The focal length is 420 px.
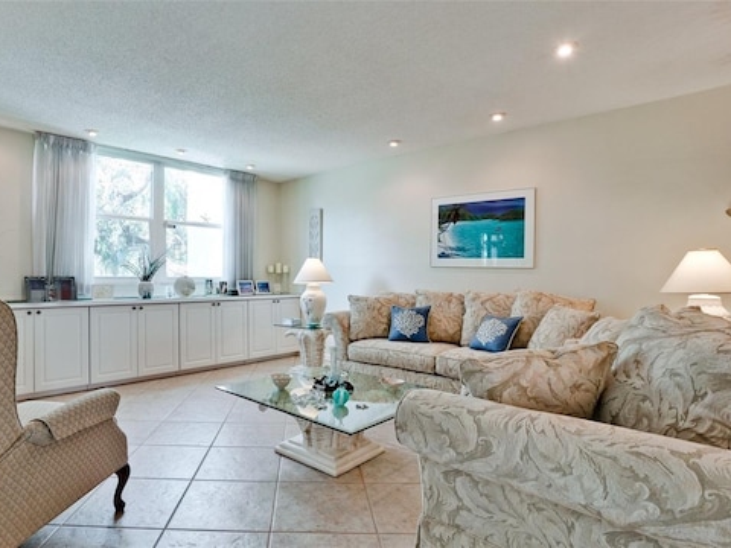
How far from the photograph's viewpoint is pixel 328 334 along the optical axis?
420 centimetres

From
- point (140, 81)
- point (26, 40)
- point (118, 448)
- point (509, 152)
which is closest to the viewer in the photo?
point (118, 448)

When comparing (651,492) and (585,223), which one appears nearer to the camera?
(651,492)

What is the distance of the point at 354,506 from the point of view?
202cm

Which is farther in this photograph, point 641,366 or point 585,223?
point 585,223

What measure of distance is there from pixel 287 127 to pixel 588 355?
322cm

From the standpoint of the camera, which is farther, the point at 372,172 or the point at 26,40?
the point at 372,172

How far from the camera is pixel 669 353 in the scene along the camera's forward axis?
4.25 ft

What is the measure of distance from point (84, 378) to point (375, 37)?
3782 millimetres

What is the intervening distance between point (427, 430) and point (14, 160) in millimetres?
4583

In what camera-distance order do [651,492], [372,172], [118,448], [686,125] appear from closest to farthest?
[651,492]
[118,448]
[686,125]
[372,172]

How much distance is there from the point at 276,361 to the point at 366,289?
58.5 inches

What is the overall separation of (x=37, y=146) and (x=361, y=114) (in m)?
3.16

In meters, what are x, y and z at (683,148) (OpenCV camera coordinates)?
(2.34, -0.94, 3.44)

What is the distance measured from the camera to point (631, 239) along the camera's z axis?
3637mm

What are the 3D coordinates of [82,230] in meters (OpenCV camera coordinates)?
(-2.90, -0.45, 3.99)

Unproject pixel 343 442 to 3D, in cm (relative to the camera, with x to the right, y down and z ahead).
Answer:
(-14, 98, 246)

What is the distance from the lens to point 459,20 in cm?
225

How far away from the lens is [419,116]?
3.65 metres

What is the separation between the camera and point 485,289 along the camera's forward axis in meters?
4.34

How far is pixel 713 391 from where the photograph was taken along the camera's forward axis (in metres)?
1.14

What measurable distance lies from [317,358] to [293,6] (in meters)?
3.16

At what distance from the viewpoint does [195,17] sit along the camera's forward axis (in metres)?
2.08
